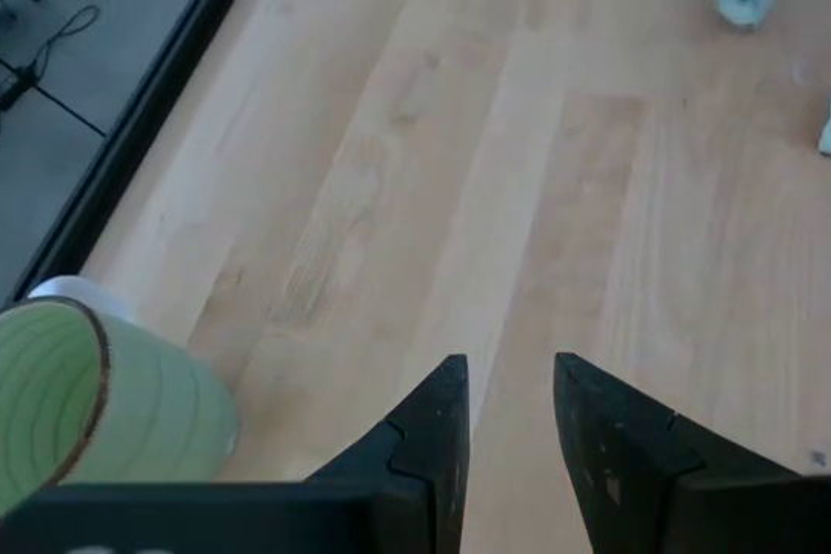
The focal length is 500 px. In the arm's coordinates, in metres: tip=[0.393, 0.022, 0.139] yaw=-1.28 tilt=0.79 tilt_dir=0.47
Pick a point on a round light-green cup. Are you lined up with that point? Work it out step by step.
Round light-green cup: pixel (99, 408)
Going straight down, the gripper lands at: (536, 444)
Offset right in the picture ≈ -0.152 m
Offset up in the picture ≈ 0.004 m
Picture right, in the arm's axes = (cos(yaw), sin(yaw)) = (cos(-1.28), sin(-1.28)) = (0.287, -0.958)
Picture up, in the arm's axes = (-sin(yaw), cos(yaw)) = (0.958, 0.287)
Move = offset right * picture right + offset up * picture up = -0.152 * (0.287, -0.958) + 0.004 * (0.958, 0.287) = (-0.040, 0.147) m
Target = tip + move = (0.393, 0.022) + (-0.040, 0.147) = (0.353, 0.169) m
Length of the move = sqrt((-0.040)^2 + 0.147^2) = 0.152 m
Lined up (within 0.02 m)? 0.152 >= 0.02, so no
